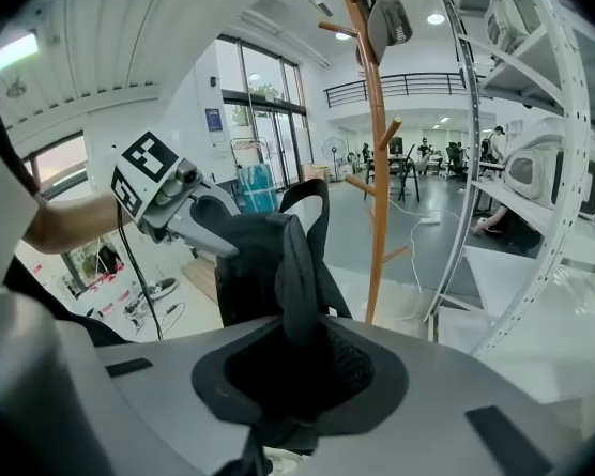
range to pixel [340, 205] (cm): 285.5
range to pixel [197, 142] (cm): 222.9
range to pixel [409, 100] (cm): 323.2
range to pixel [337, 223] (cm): 225.0
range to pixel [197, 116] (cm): 209.9
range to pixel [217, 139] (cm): 252.1
